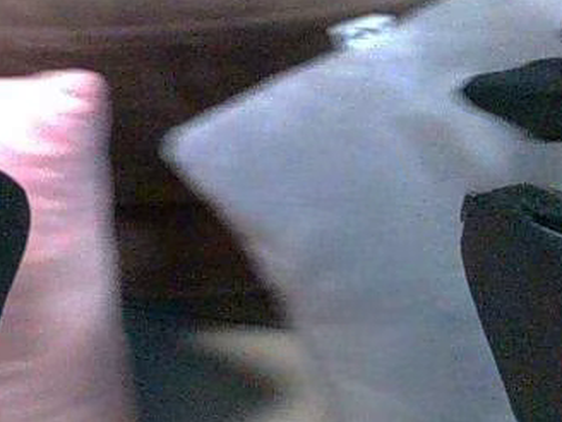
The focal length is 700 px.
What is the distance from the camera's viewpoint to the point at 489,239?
0.10 meters

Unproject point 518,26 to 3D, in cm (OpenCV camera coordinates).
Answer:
(11.2, -8.8, 34.4)

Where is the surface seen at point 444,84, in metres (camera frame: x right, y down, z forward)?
(0.074, -0.059, 0.331)

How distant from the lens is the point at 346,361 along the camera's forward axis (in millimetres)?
382

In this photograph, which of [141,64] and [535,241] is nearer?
[535,241]

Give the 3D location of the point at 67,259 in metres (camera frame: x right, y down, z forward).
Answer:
(-0.113, 0.026, 0.360)

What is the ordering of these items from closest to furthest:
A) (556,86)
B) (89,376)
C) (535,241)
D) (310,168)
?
1. (535,241)
2. (556,86)
3. (310,168)
4. (89,376)

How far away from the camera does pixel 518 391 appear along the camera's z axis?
0.307ft

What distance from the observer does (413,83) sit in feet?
1.08

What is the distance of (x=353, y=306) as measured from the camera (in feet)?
1.16

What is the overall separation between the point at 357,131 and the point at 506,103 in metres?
0.07

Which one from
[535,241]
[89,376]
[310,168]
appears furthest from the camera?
[89,376]

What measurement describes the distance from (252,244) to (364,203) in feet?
0.20

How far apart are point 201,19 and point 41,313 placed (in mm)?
176

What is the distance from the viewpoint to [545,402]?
3.43 inches

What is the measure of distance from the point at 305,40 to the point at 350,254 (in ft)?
0.38

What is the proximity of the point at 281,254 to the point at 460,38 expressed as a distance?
133 mm

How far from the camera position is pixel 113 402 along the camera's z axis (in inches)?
17.61

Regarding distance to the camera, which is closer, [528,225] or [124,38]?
[528,225]

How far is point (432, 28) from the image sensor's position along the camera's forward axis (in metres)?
0.34

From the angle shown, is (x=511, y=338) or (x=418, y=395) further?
(x=418, y=395)

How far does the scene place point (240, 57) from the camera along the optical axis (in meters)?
0.37

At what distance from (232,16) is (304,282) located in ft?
0.46
